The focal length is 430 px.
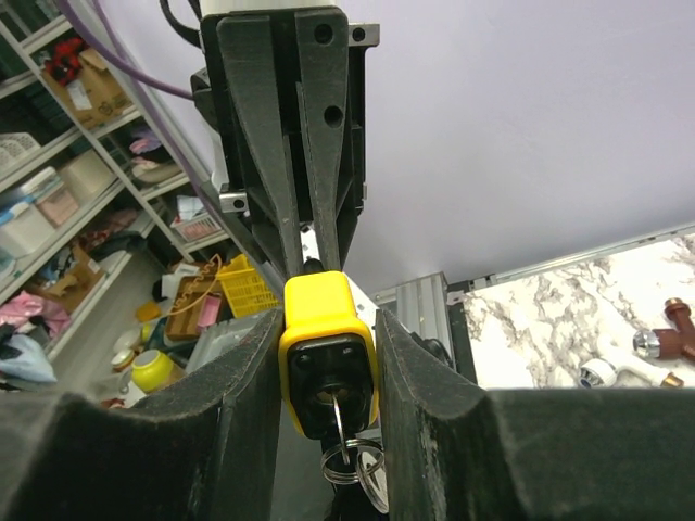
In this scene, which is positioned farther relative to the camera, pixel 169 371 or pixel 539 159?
pixel 169 371

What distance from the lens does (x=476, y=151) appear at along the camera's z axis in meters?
0.665

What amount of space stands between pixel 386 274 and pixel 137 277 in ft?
7.729

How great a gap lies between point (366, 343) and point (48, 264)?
2292 mm

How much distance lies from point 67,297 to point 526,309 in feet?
6.606

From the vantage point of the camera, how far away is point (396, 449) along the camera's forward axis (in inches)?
3.59

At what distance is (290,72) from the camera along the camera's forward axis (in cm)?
18.0

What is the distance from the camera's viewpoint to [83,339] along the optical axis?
7.437 ft

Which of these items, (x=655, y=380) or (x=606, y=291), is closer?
(x=655, y=380)

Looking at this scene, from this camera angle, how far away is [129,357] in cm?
223.0

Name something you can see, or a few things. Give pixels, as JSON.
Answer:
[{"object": "key ring", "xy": [357, 465]}]

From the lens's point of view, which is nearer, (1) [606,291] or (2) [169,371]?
(1) [606,291]

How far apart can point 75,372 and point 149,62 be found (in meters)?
2.116

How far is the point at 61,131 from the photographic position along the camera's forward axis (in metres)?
2.290

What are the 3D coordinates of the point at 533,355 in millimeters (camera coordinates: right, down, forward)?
(263, 133, 608)

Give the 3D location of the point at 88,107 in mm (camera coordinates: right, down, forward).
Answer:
(-1235, -731, 1988)

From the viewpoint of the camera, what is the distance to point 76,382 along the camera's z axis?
7.120 feet

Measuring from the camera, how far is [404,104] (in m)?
0.630
